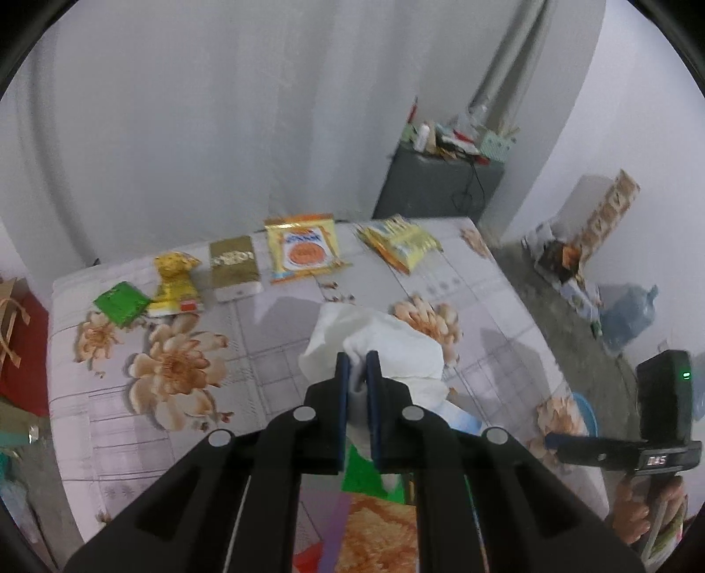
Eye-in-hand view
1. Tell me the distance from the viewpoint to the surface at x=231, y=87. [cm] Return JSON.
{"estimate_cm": 51.9}
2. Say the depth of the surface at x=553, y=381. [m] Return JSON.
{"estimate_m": 0.289}
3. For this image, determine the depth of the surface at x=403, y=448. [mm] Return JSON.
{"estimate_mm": 66}
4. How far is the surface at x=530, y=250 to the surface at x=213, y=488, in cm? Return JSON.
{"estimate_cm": 175.4}
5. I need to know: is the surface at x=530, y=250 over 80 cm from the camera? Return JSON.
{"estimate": true}
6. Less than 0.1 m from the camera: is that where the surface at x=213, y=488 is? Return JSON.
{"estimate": true}
